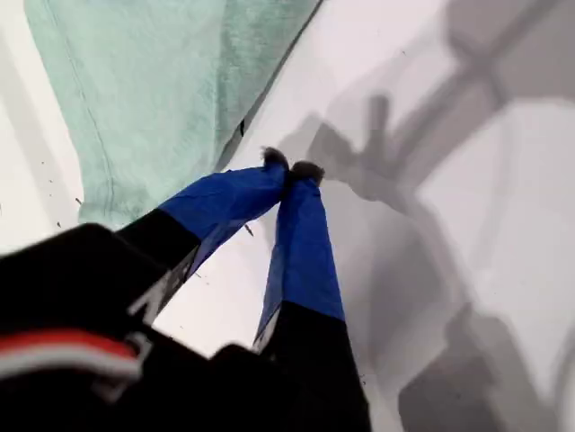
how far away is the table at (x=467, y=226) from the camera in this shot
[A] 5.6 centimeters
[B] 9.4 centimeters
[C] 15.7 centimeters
C
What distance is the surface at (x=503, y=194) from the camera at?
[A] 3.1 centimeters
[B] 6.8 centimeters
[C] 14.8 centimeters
C
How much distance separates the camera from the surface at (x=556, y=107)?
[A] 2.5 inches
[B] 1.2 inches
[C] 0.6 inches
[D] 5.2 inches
D
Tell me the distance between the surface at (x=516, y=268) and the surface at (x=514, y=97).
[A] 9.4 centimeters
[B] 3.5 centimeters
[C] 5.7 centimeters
C
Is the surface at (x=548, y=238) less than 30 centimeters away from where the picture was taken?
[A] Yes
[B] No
A
